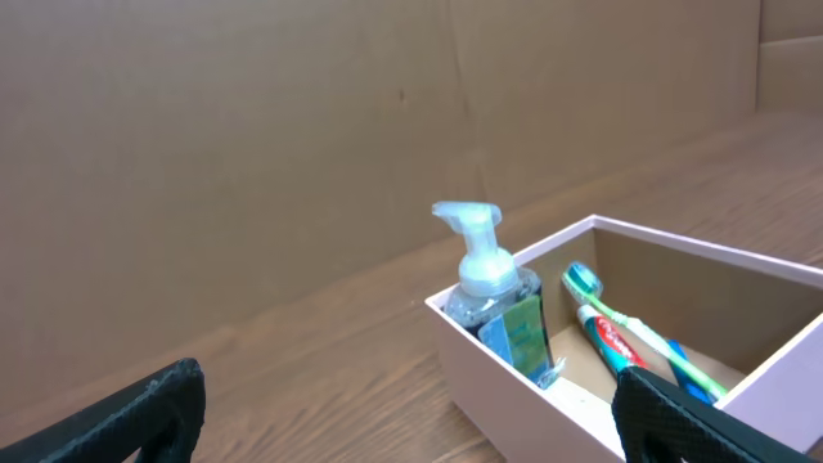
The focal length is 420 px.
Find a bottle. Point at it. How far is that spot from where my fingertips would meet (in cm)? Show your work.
Where the fingertips would meet: at (408, 381), depth ≈ 9.5 cm
Bottle: at (495, 301), depth ≈ 29.5 cm
Ahead = object depth - fingertip depth = 29.5 - 9.5 = 20.0 cm
Right of the fingertips ≈ 5.9 cm
Down from the fingertips ≈ 1.4 cm
Straight-line distance = sqrt(ahead^2 + right^2 + down^2) = sqrt(20.0^2 + 5.9^2 + 1.4^2) = 20.9 cm
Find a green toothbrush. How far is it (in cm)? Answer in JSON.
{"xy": [581, 282], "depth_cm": 35.9}
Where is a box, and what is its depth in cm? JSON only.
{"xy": [727, 300], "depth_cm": 30.2}
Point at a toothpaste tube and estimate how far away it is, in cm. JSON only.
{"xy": [619, 354], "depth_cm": 33.7}
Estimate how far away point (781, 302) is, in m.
0.270
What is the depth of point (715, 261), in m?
0.298
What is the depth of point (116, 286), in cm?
53.1
